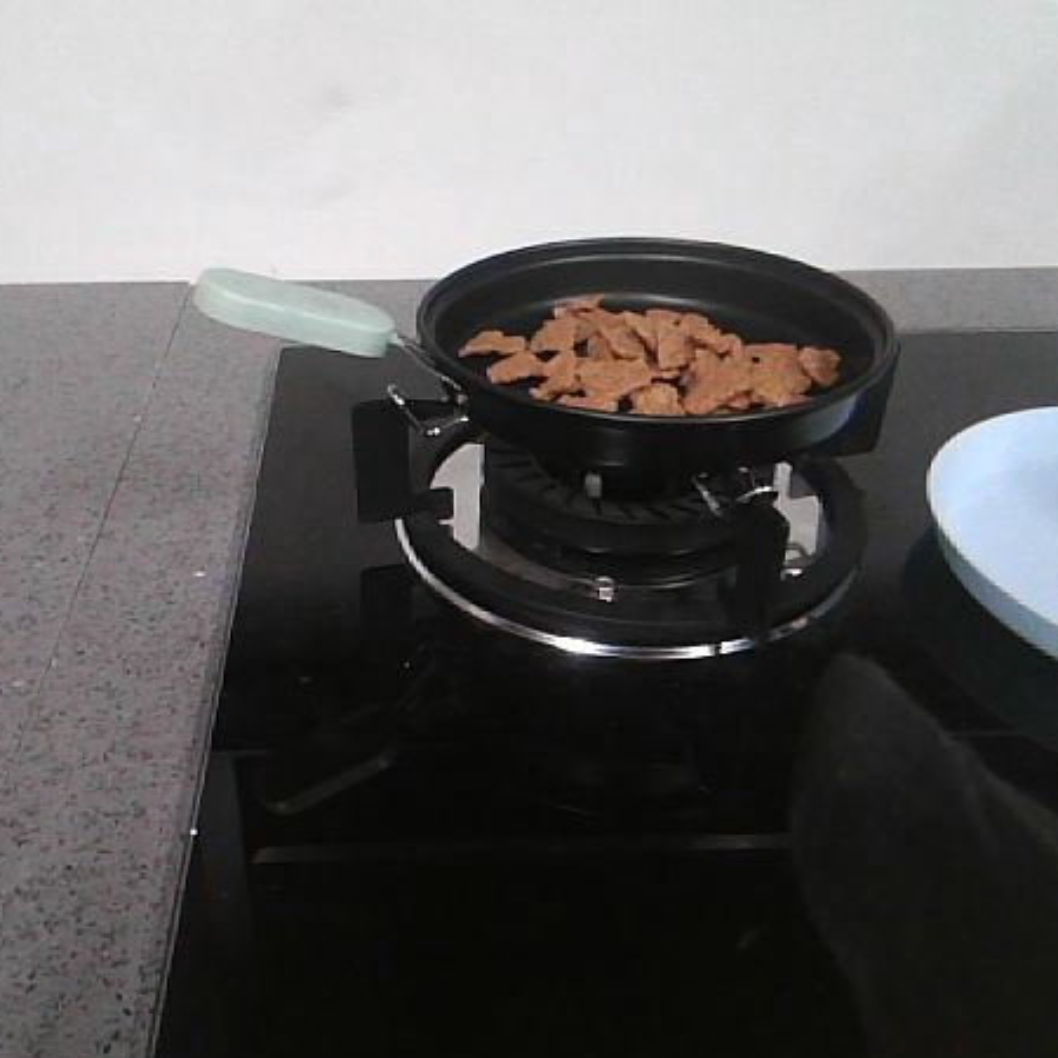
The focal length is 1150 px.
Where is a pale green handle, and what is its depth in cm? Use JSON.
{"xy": [292, 311], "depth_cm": 35.8}
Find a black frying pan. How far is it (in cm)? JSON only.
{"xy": [762, 295], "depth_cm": 45.7}
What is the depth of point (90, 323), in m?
0.63
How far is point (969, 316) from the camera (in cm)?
63.0
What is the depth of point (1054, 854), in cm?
7.6
